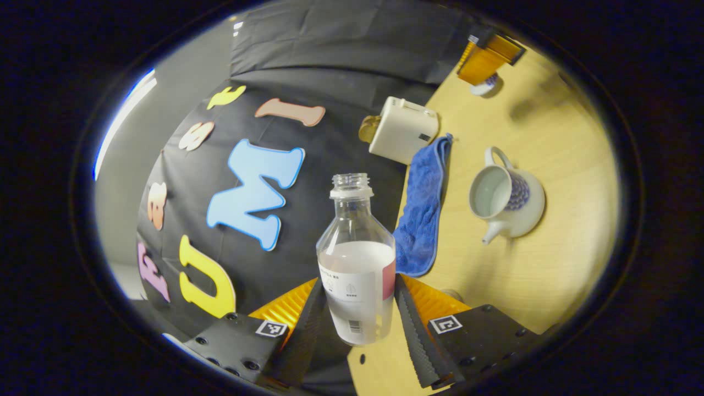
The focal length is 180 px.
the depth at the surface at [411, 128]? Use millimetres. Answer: 439 millimetres
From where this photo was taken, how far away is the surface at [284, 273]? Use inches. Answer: 19.1 inches
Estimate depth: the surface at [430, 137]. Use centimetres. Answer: 44.8 centimetres
